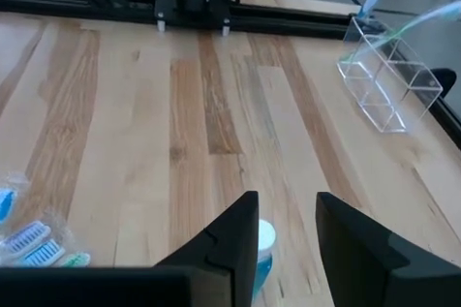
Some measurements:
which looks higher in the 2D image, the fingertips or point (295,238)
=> In the 2D image, the fingertips appear higher than point (295,238).
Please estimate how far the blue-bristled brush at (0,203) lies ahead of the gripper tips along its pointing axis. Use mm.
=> Something like 116 mm.
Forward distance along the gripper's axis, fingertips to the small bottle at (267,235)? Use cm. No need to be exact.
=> 8 cm from the fingertips.
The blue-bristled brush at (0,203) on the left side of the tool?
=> yes
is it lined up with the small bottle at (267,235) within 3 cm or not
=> no
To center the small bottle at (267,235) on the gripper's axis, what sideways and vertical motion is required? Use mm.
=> Move 5 mm to the left and 68 mm down.
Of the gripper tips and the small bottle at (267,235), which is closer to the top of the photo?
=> The gripper tips are nearer the top of the photo than the small bottle at (267,235).
